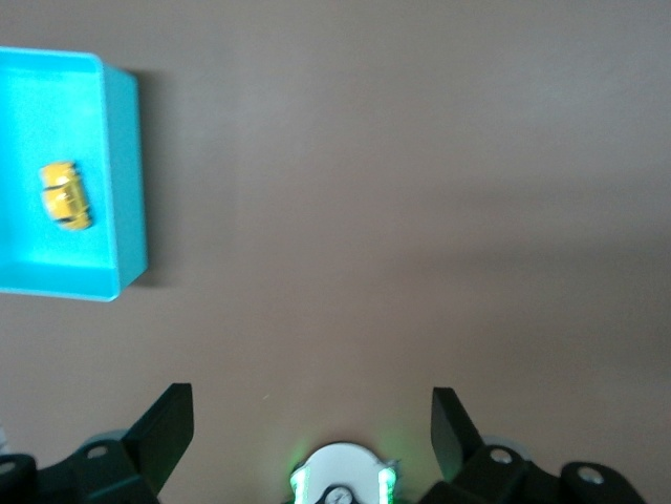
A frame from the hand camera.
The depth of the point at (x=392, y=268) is 0.65 m.
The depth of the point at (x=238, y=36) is 0.56 m.
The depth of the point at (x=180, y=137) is 0.61 m.
